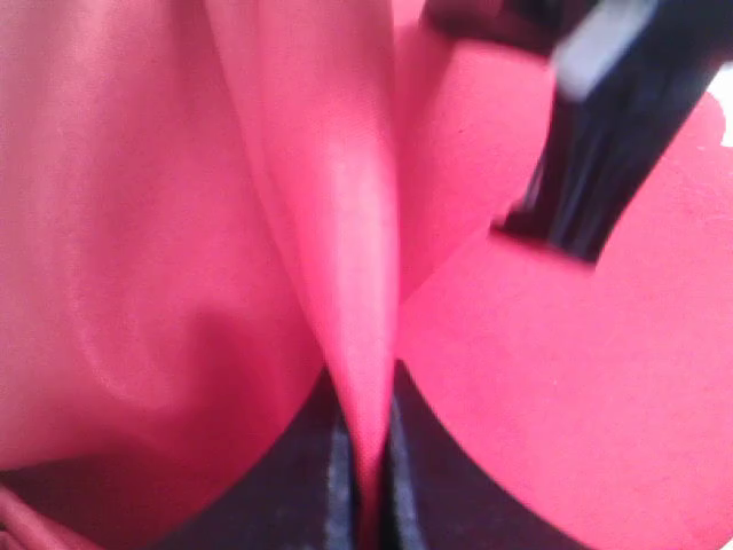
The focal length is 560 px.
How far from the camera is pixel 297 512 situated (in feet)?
0.21

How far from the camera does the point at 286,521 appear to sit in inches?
2.45

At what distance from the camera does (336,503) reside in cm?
6.7

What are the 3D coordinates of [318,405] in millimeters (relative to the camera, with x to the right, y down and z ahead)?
(-7, 26, 93)

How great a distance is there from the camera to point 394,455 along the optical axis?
0.261 ft

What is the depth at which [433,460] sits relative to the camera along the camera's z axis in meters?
0.08

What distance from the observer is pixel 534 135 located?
21.9cm

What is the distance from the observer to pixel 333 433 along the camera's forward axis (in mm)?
84

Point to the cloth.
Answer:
(172,229)

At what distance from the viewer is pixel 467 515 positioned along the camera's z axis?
0.07 metres

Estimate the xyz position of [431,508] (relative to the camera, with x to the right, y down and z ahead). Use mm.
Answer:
(8, 30, 66)
